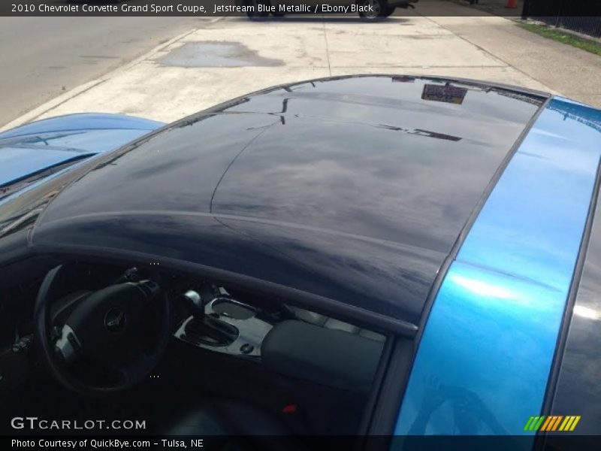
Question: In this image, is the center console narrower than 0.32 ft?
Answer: No.

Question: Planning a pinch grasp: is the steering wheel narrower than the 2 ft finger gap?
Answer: Yes.

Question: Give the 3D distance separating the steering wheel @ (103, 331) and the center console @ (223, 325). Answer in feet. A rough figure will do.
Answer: Estimated: 1 ft.

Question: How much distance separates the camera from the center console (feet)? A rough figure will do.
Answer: Estimated at 8 ft.

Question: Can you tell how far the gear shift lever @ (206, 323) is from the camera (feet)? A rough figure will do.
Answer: Close to 8 ft.

